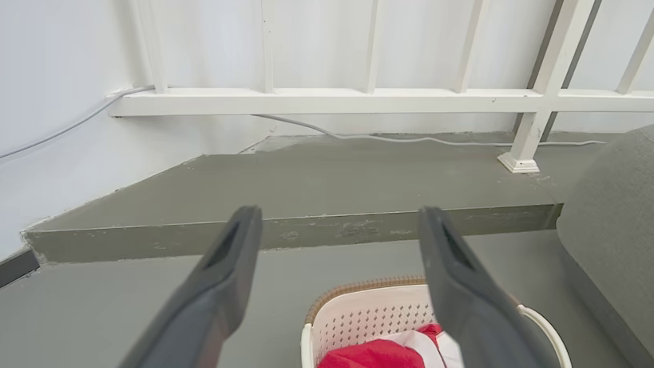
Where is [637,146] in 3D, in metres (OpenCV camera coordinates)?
(0.429, -0.052, 0.530)

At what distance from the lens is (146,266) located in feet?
2.237

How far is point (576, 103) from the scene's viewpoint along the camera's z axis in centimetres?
82.4

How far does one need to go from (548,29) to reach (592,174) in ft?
1.842

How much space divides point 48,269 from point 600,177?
0.910m

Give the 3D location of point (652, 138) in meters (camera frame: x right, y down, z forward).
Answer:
(0.446, -0.063, 0.523)

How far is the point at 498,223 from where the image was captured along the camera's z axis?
79.3 centimetres

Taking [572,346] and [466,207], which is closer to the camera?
[572,346]

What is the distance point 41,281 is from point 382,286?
1.868 ft

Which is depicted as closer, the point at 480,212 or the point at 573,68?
the point at 480,212

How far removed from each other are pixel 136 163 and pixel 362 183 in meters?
0.448

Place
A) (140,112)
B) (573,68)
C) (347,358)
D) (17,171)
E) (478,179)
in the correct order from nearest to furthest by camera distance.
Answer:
(347,358) < (17,171) < (140,112) < (478,179) < (573,68)

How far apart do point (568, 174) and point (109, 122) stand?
0.962 metres

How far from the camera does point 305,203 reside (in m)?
0.741

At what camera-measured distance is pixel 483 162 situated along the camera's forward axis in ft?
3.001

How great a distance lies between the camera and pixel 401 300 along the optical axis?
0.523 m

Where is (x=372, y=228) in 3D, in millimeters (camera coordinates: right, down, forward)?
(87, 85, 745)

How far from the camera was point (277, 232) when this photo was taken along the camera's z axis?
2.336 feet

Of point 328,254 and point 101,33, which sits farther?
point 328,254

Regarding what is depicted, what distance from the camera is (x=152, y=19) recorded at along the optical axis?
62.1 cm

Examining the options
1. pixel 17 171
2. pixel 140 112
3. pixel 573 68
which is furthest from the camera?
pixel 573 68

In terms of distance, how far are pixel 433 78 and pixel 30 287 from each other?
959 millimetres

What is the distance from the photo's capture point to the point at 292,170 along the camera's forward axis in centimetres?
83.8
